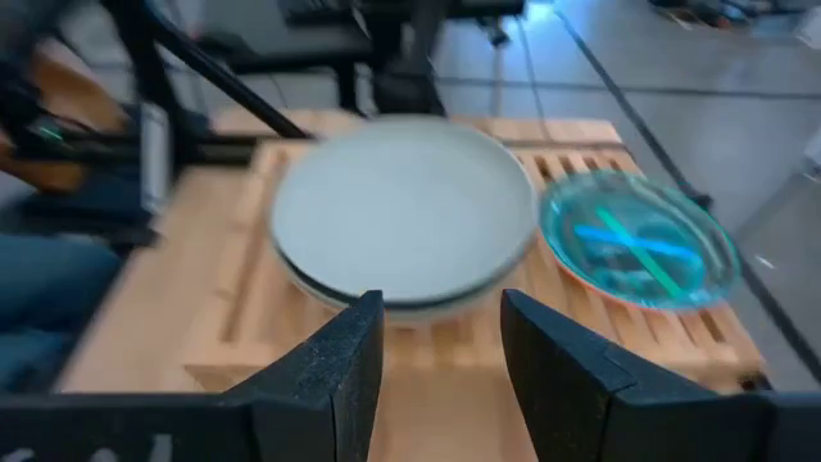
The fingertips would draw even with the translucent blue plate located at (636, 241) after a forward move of 0.233 m.
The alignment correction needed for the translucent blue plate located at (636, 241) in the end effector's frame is 0.186 m to the right and 0.075 m down.
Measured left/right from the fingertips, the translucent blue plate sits 0.186 m to the right.
